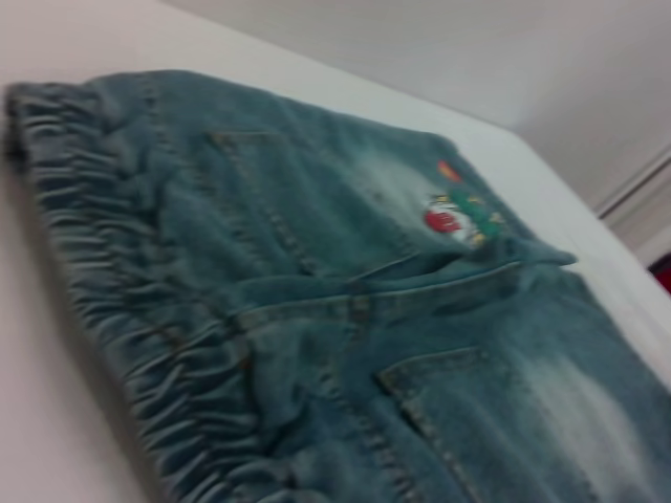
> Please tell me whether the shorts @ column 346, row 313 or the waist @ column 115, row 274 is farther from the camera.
The shorts is farther.
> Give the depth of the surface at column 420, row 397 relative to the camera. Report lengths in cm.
That's 33.5 centimetres.
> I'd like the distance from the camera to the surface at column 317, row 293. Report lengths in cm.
29.5 centimetres, roughly.
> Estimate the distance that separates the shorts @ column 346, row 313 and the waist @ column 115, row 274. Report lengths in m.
It's about 0.108 metres.
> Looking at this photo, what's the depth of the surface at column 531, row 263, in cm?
Roughly 56.6 centimetres.
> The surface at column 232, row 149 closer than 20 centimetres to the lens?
no
